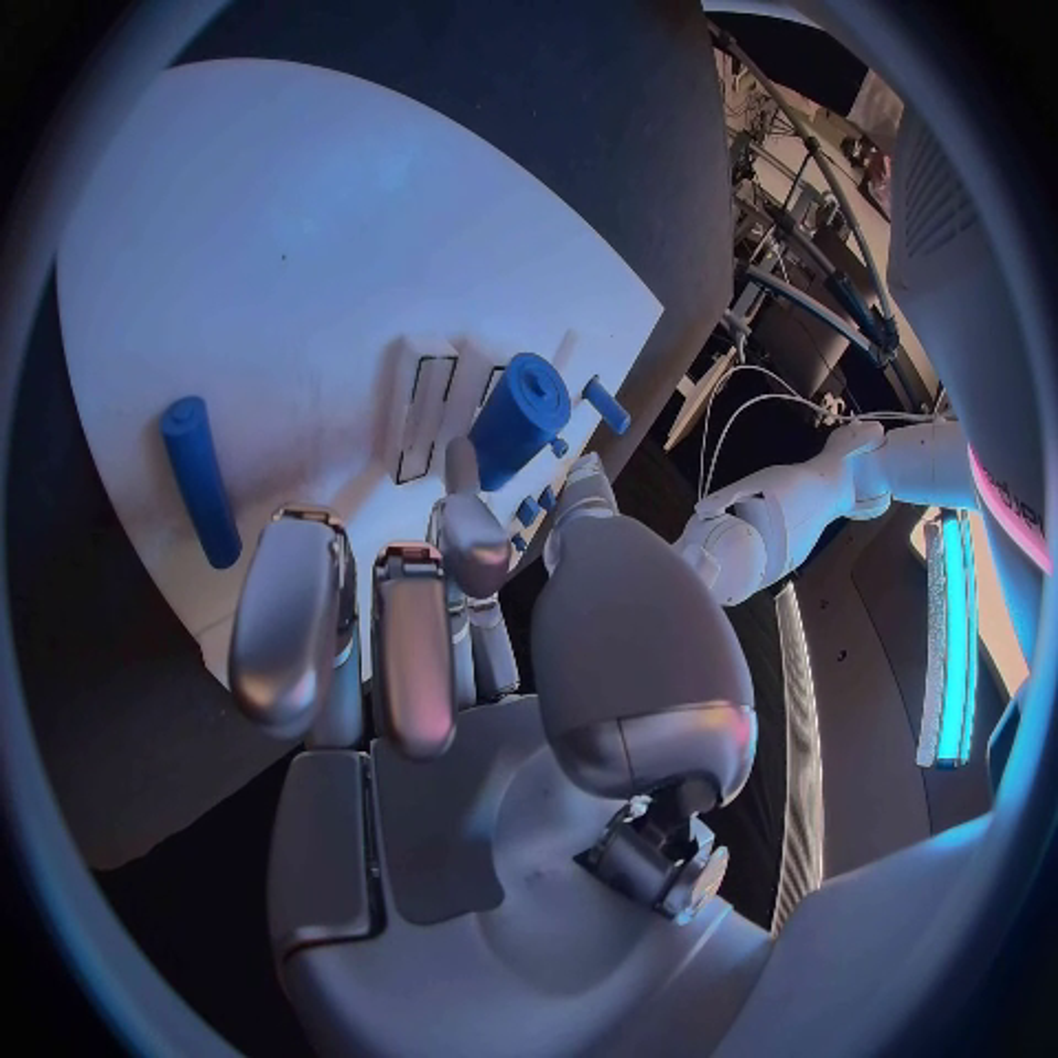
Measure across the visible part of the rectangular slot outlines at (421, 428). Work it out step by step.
True span ≈ 5.4 cm
Edge pixels: (409, 481), (439, 355)
Span in pixels = √((439 - 409)² + (481 - 355)²) = 130 px
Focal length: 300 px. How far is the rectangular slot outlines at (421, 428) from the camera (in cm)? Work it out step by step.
Distance = focal length × true span / span in pixels = 300 × 5.4 / 130 = 12.5 cm
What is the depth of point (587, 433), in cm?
32.9
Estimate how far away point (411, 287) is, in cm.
8.7
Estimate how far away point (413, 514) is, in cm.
18.1
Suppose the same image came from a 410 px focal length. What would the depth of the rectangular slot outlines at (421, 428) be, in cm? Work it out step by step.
Distance = focal length × true span / span in pixels = 410 × 5.4 / 130 = 17.0 cm
